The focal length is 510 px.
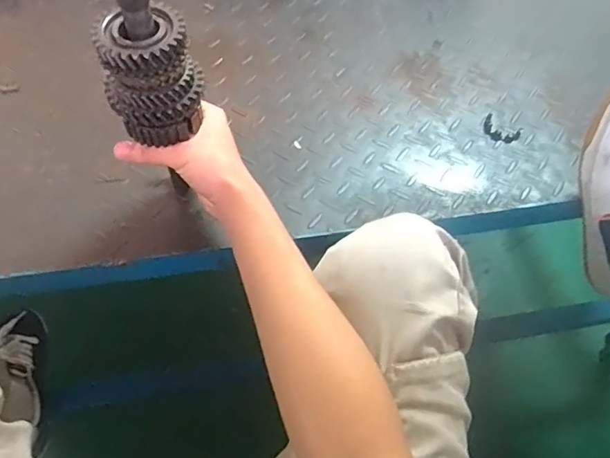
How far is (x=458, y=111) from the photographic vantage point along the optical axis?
61.8 centimetres

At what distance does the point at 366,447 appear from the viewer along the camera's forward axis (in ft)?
1.104

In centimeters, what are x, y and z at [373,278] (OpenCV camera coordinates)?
(5.6, 4.0, 41.4)

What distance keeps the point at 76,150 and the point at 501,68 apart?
534 millimetres

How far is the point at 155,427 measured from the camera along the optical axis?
0.846m

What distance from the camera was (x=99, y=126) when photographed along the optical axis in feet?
1.880

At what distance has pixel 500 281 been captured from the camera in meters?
1.279

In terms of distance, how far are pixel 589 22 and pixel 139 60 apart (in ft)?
2.172

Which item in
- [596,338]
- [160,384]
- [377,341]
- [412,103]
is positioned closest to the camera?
[377,341]

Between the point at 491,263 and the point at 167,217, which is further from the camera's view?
the point at 491,263

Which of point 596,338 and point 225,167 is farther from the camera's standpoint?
point 596,338

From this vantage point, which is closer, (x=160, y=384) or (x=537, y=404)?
(x=160, y=384)

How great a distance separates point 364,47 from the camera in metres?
0.676

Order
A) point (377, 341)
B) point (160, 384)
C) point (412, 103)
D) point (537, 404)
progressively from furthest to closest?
point (537, 404)
point (160, 384)
point (412, 103)
point (377, 341)

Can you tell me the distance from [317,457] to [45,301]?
0.712 metres

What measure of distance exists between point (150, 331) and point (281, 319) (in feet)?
1.921

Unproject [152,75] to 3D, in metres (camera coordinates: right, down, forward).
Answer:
(-0.111, -0.112, 0.368)

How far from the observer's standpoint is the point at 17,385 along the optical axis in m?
0.714

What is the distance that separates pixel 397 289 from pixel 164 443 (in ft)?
1.999

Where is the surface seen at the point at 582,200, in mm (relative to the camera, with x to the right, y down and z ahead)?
(293, -30, 535)

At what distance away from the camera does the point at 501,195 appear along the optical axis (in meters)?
0.547

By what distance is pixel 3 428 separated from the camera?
413mm

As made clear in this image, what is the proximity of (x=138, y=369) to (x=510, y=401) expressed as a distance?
3.146 feet
